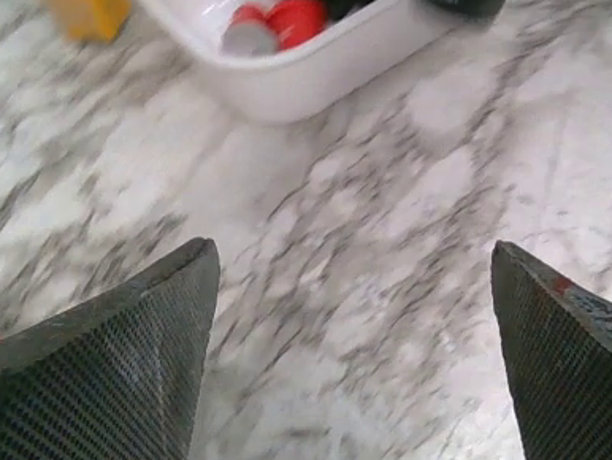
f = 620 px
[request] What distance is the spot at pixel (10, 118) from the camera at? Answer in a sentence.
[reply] The distance between the lens and the spot at pixel (10, 118) is 423mm.
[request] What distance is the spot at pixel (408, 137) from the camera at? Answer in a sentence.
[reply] The z-distance from the camera to the spot at pixel (408, 137) is 355mm.
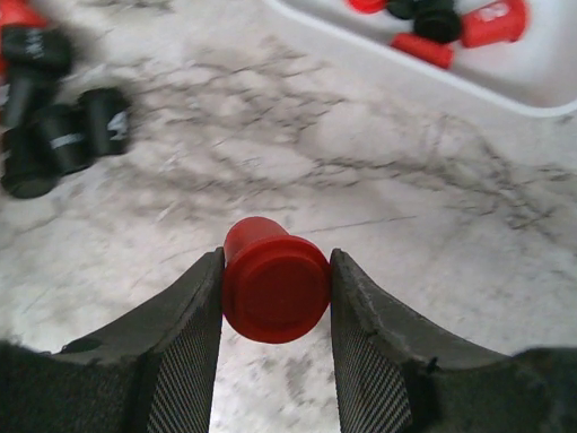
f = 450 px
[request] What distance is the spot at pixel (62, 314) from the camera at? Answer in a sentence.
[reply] The distance between the lens and the spot at pixel (62, 314) is 304mm.
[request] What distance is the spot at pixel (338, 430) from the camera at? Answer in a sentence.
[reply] The z-distance from the camera to the spot at pixel (338, 430) is 304mm.
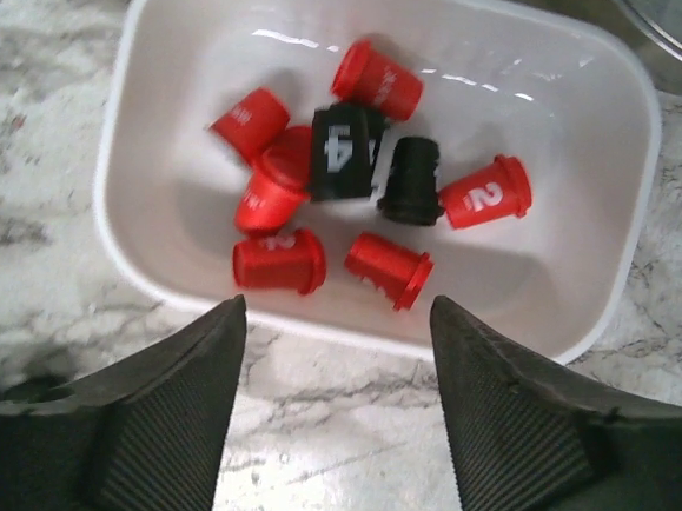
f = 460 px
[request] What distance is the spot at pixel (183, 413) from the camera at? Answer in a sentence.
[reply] The distance between the lens and the spot at pixel (183, 413) is 94mm.
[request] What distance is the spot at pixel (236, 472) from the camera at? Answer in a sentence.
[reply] The z-distance from the camera to the spot at pixel (236, 472) is 280mm.
